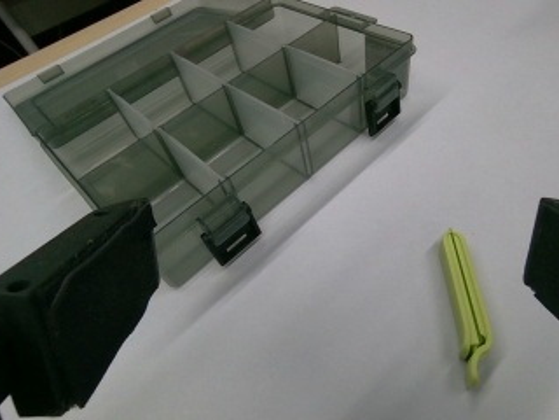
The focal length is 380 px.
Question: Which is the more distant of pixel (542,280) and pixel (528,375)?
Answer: Pixel (528,375) is the more distant one.

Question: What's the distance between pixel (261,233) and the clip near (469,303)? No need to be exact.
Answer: Around 4 inches.

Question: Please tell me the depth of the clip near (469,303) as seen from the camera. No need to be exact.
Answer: Close to 6 inches.

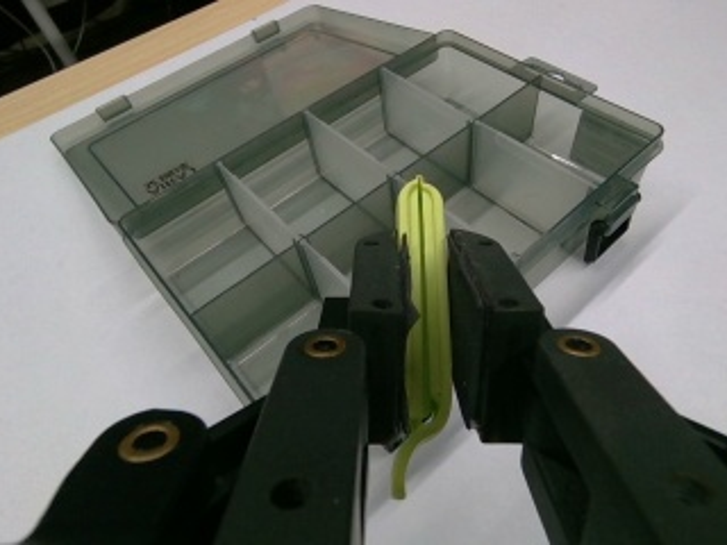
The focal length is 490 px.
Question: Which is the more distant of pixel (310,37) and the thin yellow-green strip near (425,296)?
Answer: Pixel (310,37) is the more distant one.

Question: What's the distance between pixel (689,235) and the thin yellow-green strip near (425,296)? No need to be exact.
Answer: Around 7 inches.

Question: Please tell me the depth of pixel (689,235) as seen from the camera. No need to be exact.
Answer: Close to 8 inches.

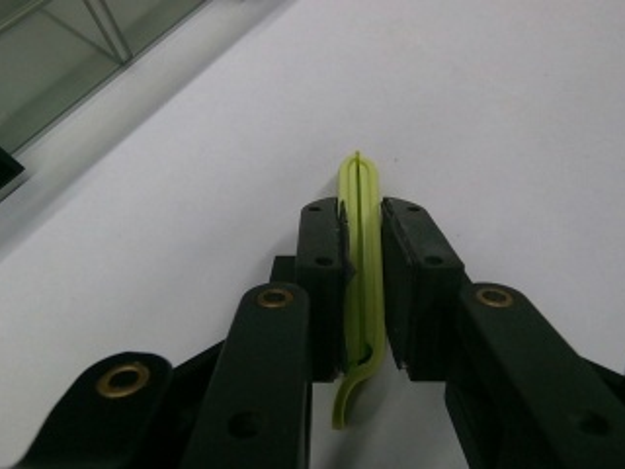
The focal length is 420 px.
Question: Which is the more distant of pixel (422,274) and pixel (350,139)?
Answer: Pixel (350,139) is the more distant one.

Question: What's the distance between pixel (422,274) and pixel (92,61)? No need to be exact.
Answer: Around 5 inches.

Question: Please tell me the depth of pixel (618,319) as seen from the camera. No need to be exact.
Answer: Close to 4 inches.

